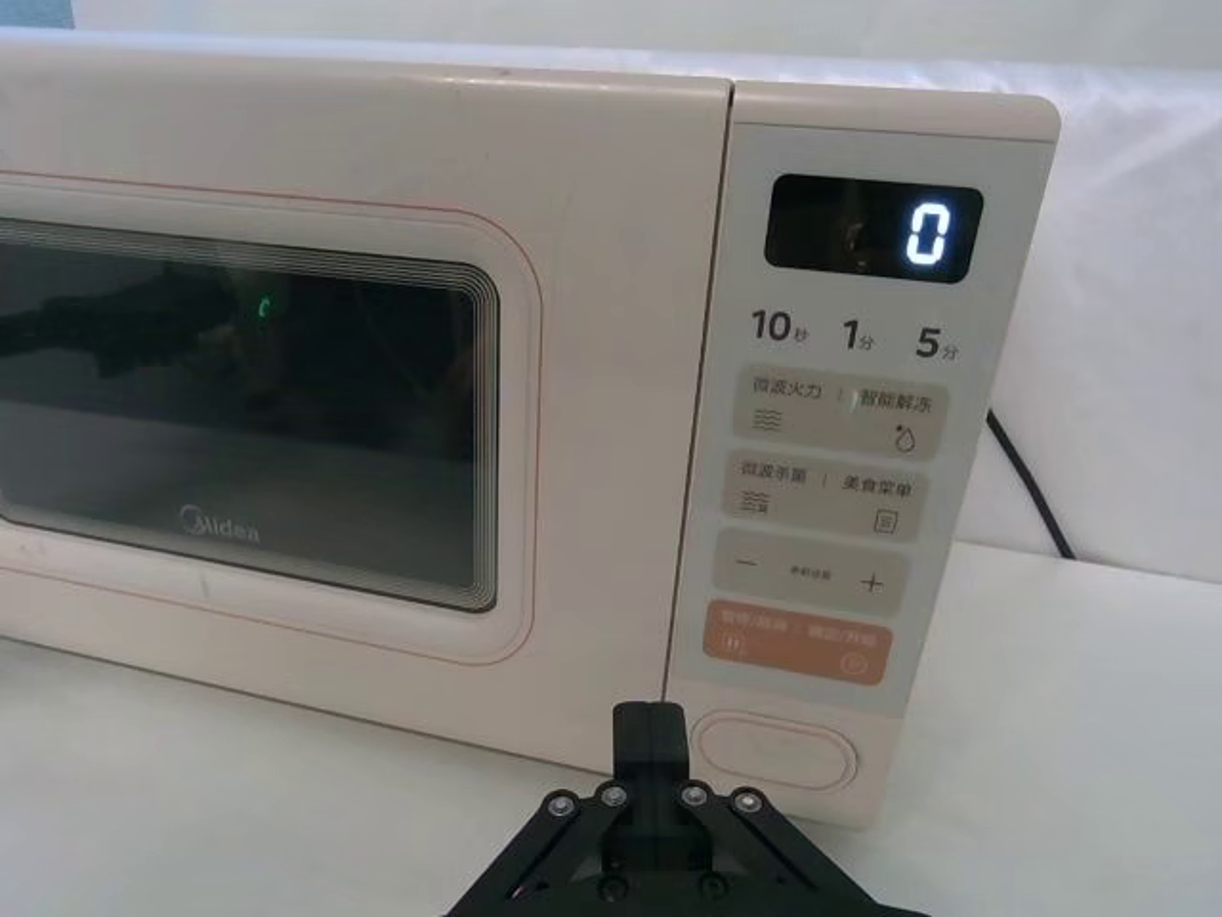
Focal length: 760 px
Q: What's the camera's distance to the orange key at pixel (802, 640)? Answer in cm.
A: 23.9
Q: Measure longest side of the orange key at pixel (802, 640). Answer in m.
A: 0.058
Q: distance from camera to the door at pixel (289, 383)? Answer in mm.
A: 253
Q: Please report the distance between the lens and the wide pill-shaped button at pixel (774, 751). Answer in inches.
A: 10.1
